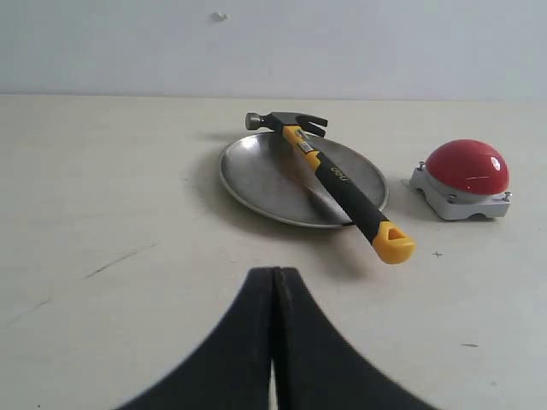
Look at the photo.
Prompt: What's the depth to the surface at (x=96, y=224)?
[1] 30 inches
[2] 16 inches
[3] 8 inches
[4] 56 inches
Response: 2

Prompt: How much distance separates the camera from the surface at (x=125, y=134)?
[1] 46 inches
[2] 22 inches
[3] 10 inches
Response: 2

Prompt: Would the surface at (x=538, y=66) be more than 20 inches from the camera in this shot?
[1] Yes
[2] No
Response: 1

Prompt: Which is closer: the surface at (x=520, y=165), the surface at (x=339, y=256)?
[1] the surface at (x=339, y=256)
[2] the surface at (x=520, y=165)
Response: 1

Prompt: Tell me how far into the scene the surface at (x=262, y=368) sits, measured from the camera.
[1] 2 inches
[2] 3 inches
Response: 2

